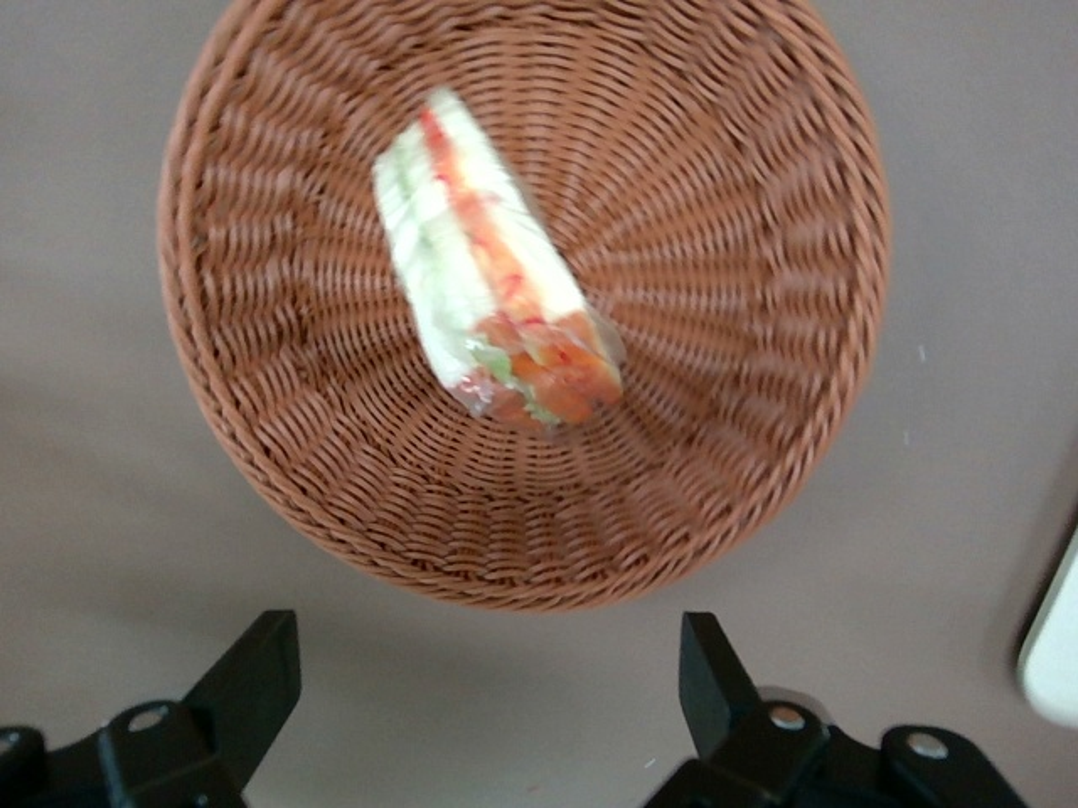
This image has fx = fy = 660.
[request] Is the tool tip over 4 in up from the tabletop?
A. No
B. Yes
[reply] B
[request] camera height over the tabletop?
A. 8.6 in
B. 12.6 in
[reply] B
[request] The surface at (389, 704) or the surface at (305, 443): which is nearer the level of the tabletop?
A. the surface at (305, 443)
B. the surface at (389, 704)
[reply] B
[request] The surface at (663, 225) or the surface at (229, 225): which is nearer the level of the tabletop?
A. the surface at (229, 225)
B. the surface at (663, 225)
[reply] B
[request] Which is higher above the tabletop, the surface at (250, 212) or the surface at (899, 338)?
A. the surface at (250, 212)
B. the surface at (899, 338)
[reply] A
